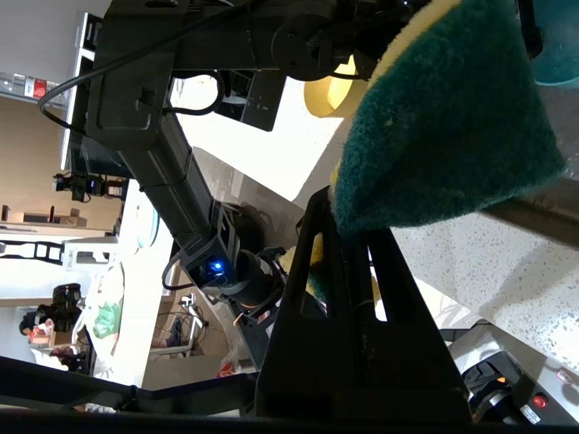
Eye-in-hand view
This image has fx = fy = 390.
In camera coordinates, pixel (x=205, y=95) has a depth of 109.7 cm.
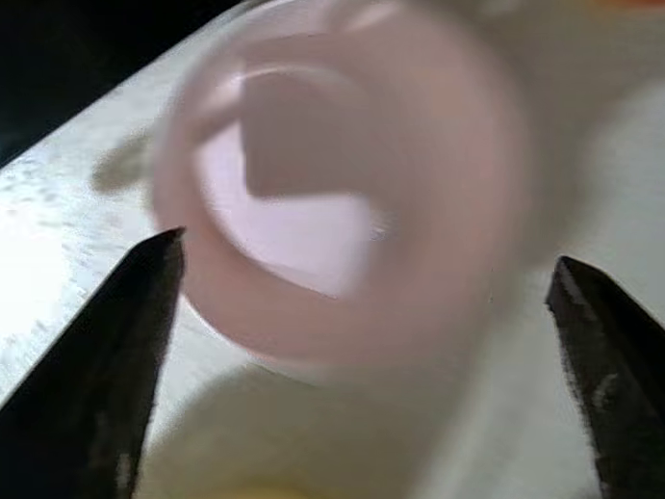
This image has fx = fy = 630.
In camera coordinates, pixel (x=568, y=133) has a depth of 30.9 cm.
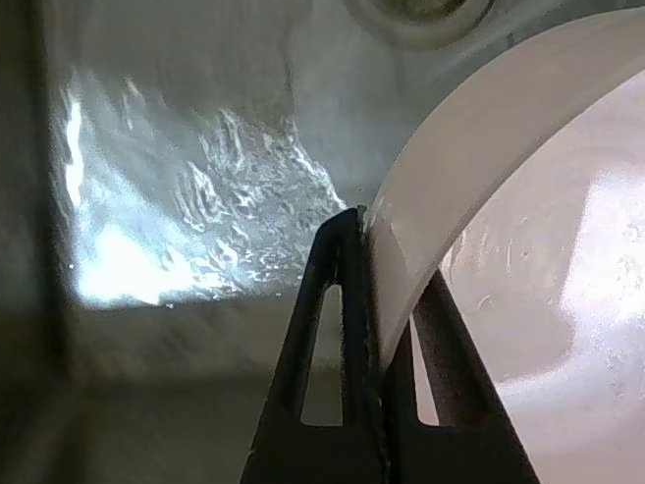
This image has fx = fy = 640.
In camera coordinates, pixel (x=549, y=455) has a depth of 18.3 cm.
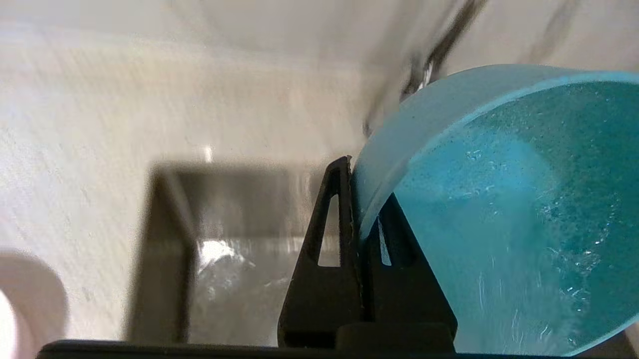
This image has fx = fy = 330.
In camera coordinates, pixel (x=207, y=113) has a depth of 39.0 cm.
